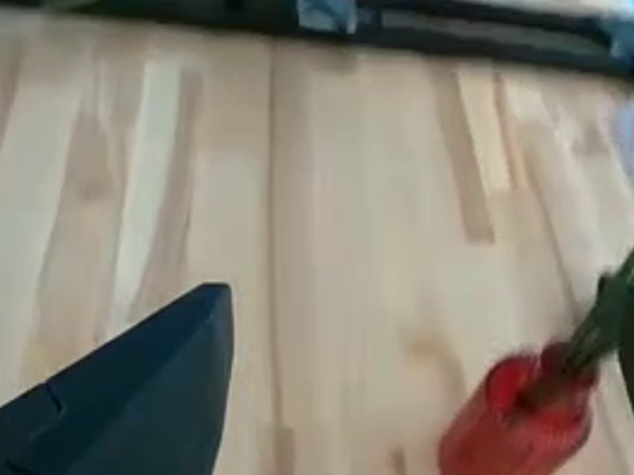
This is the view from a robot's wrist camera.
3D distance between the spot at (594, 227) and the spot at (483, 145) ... 11.0 cm
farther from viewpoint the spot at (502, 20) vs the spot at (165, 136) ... The spot at (502, 20)
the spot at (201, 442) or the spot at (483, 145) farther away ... The spot at (483, 145)
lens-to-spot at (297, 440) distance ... 45.7 cm
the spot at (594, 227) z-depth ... 59.5 cm
